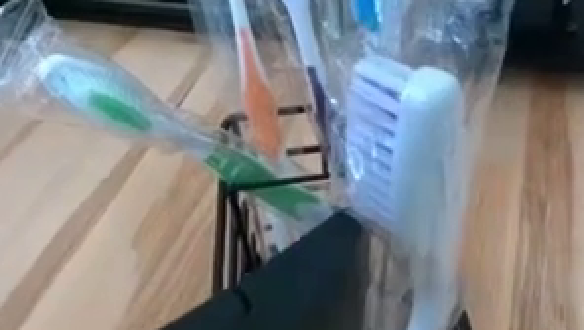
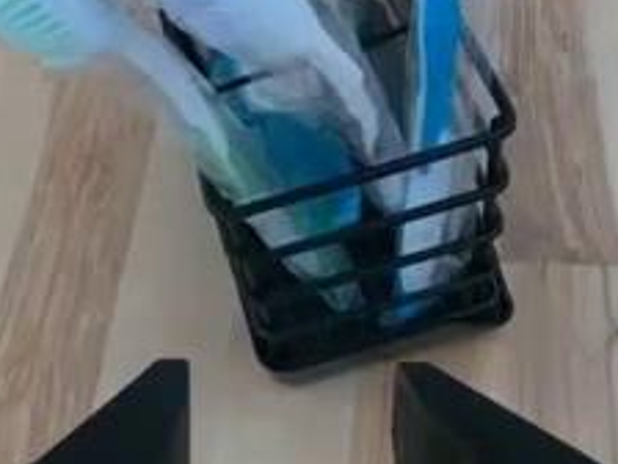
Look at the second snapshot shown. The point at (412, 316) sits 279 mm from the camera.
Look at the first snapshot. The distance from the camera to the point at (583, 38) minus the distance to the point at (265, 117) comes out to 136 mm.
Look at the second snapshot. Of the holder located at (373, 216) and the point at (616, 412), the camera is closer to the holder located at (373, 216).
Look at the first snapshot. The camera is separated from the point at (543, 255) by 308 mm.
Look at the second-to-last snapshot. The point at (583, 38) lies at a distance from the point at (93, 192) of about 311 mm.
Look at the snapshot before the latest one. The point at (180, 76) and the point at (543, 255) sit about 271 mm from each other.
